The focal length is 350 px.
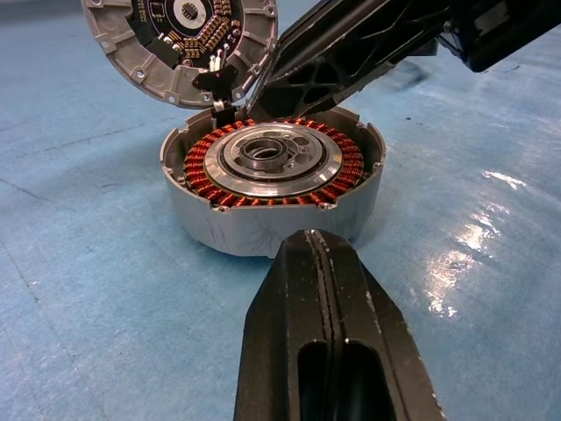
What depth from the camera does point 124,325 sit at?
0.12 meters

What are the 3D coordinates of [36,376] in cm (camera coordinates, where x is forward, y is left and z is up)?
(10.6, 7.6, -5.1)

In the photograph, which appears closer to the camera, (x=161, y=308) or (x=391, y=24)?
(x=391, y=24)

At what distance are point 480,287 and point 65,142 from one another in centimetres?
23.5

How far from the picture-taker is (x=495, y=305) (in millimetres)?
127

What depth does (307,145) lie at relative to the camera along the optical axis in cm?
15.4

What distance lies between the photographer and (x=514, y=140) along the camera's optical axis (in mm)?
219

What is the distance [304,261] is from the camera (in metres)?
0.08

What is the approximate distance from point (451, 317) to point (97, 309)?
0.13m

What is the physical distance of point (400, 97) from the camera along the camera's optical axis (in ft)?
0.87

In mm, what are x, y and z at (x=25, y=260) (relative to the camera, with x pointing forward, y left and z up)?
(141, 105, -20)

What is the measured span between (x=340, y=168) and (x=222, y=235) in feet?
0.18

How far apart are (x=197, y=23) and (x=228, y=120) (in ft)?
0.16

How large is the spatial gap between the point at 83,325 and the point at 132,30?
12.8 cm

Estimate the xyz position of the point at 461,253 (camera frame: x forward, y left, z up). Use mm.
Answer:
(147, -78, -18)

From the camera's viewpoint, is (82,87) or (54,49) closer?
(82,87)

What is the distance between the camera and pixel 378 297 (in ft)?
0.23

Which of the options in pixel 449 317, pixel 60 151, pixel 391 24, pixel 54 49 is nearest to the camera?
pixel 391 24

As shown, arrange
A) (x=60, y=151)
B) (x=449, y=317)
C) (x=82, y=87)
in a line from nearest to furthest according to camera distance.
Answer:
(x=449, y=317), (x=60, y=151), (x=82, y=87)

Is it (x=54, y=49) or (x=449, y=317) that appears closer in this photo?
(x=449, y=317)

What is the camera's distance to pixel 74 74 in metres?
0.29

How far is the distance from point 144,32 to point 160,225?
9.1cm

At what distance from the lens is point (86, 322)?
0.12m
